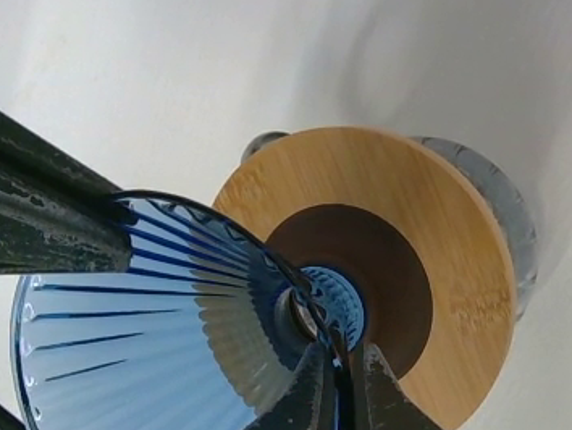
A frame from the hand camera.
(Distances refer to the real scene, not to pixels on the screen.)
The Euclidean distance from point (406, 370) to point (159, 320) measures 8.4 centimeters.
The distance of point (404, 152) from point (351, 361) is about 9.6 centimeters.
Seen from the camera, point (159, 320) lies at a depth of 17.8 centimeters.
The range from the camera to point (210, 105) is 36.1 centimeters.
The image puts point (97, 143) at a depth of 40.4 centimeters.
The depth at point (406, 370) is 20.8 centimeters.
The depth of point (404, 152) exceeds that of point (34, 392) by 3.2 centimeters.
